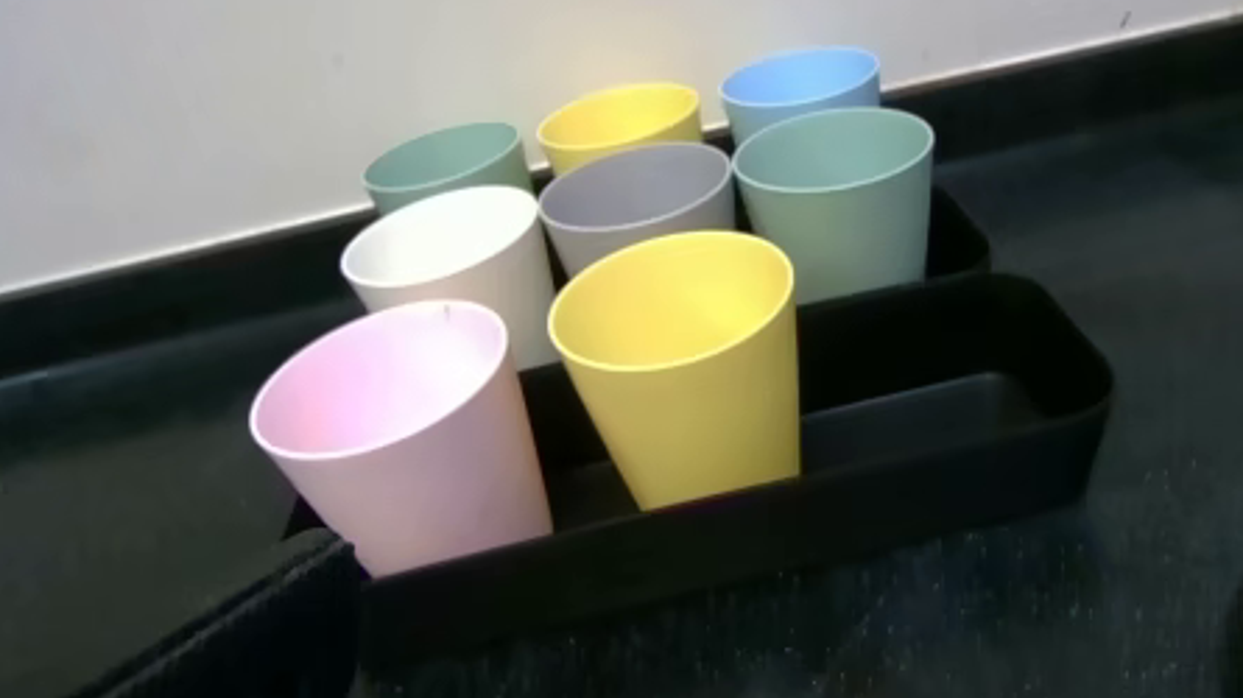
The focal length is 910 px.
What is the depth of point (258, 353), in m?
0.477
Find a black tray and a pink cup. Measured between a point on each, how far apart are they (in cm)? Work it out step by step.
Black tray: pixel (951, 369), depth: about 34.4 cm
Pink cup: pixel (400, 492), depth: about 24.3 cm
Offset across the image: about 17.3 cm
Depth offset = 34.4 - 24.3 = 10.1 cm
Distance = sqrt(offset across the image^2 + depth offset^2) = sqrt(17.3^2 + 10.1^2) = 20.0 cm
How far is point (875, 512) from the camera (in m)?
0.275
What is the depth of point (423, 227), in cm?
36.9
